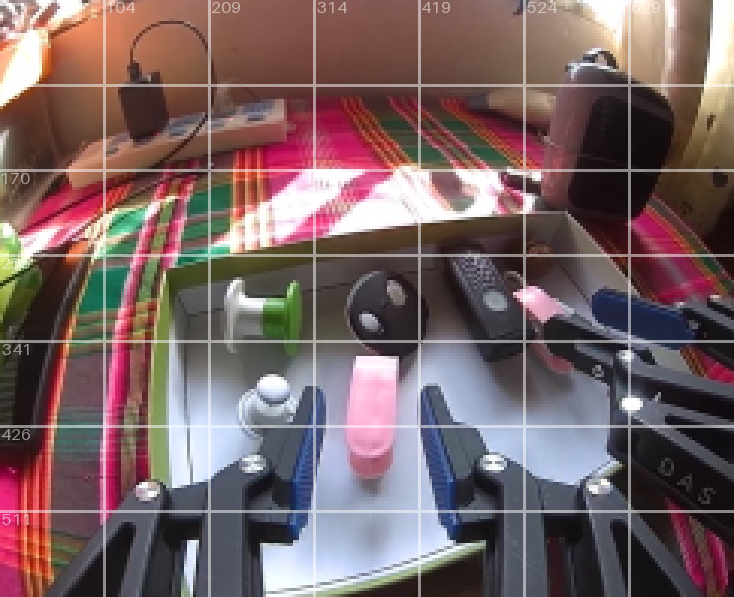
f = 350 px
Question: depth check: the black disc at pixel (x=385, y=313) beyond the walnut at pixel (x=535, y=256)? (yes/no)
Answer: No.

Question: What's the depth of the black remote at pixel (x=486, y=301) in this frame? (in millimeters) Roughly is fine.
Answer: 165

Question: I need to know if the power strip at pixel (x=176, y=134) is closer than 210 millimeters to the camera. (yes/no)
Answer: No.

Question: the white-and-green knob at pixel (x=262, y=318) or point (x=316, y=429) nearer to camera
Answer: point (x=316, y=429)

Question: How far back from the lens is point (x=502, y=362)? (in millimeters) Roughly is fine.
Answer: 168

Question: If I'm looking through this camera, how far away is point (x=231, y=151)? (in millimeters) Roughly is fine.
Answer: 311

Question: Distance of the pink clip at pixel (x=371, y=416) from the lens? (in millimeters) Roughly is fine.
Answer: 123

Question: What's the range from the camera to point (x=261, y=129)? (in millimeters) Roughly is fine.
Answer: 306

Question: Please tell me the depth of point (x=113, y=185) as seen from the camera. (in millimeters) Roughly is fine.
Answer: 279

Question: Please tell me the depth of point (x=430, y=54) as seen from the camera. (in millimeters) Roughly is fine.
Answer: 410

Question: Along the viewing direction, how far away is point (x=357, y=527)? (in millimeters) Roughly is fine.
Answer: 116

